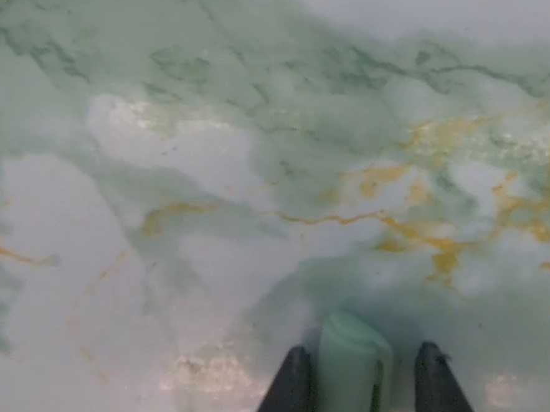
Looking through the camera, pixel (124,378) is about 12 centimeters away.
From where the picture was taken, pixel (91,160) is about 10 centimeters away.
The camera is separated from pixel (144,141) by 10 centimeters.
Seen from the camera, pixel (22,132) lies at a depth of 10 centimeters.
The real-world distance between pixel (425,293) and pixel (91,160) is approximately 8 centimeters.
